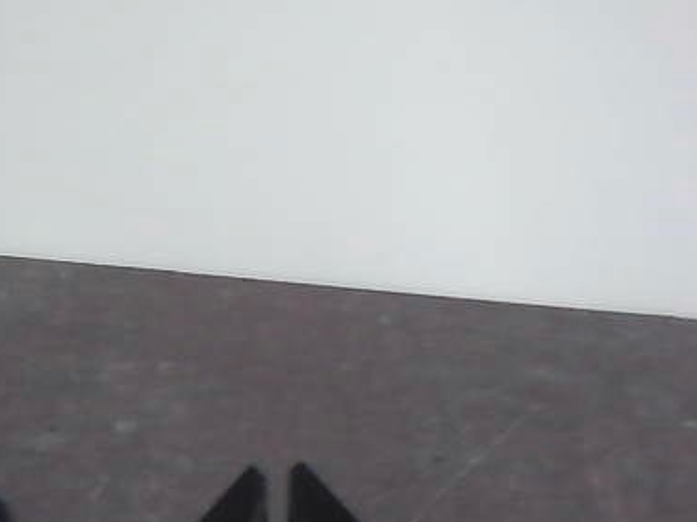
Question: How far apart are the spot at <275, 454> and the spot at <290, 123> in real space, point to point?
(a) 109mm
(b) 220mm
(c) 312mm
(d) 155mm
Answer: (c)

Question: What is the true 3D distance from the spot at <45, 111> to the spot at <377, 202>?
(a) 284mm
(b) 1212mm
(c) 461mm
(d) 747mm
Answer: (a)

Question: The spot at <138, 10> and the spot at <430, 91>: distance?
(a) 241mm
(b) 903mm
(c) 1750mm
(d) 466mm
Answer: (a)

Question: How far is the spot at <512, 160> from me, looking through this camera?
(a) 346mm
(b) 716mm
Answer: (b)

